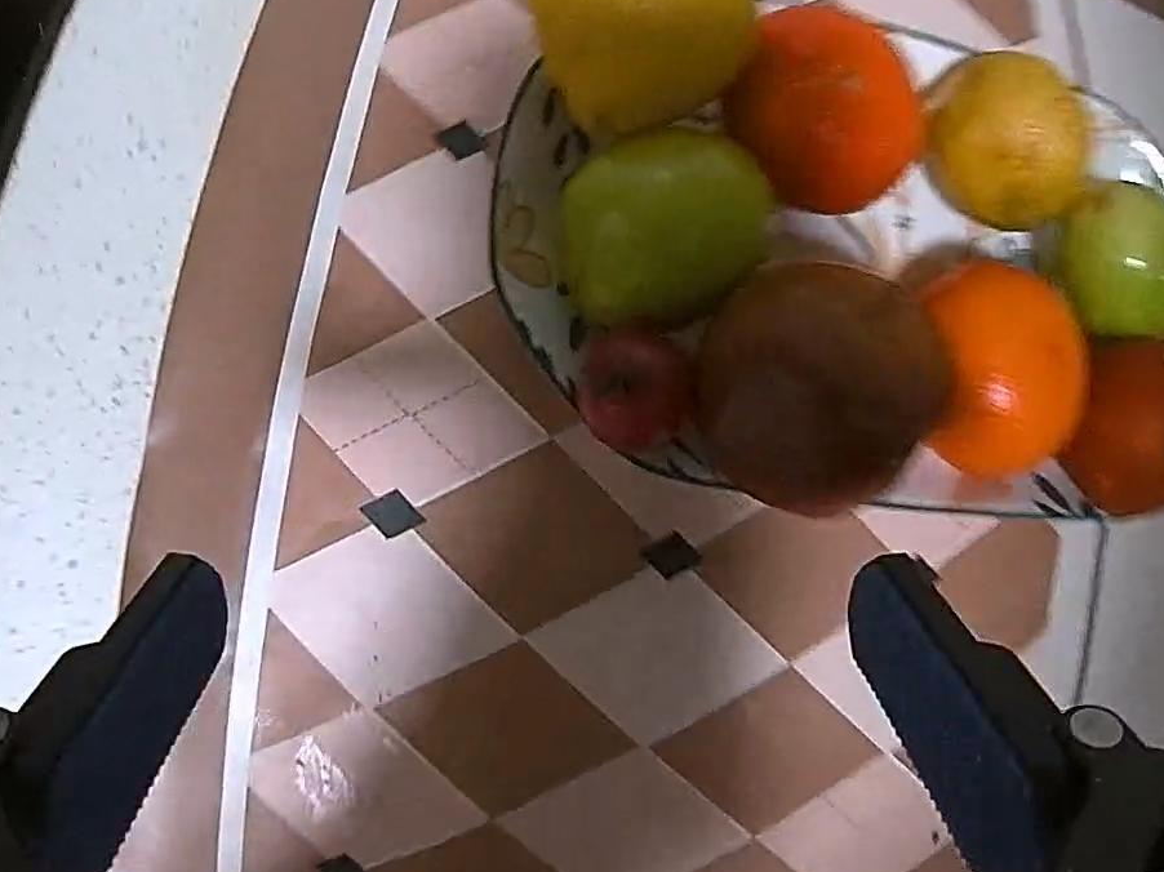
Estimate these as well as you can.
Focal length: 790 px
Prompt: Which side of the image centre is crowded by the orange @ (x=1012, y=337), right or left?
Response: right

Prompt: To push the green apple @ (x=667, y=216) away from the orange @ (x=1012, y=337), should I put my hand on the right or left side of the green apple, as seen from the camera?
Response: right

